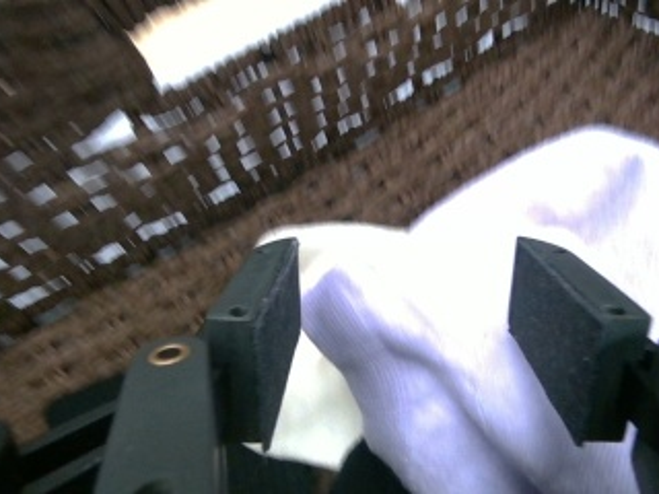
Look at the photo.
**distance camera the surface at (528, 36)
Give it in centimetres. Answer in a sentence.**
It's 22.6 cm away.

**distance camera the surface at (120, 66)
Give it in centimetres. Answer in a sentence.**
It's 13.7 cm away.

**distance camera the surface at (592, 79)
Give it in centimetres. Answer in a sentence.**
It's 20.7 cm away.

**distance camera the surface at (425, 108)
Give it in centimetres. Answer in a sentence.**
It's 21.2 cm away.

